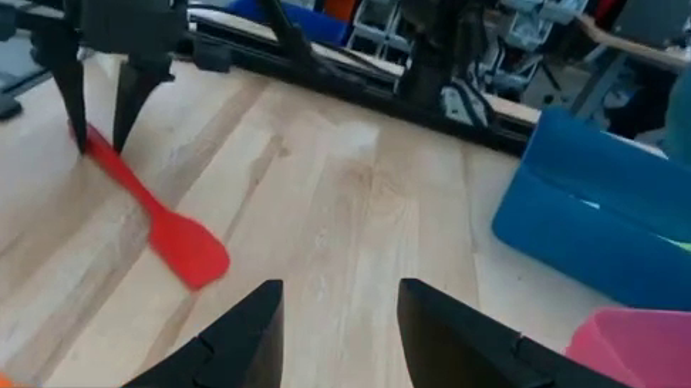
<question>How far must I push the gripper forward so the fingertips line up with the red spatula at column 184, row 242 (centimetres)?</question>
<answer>19.2 centimetres</answer>
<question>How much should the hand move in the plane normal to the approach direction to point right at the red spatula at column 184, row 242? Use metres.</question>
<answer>0.087 metres to the left / 0.069 metres down</answer>
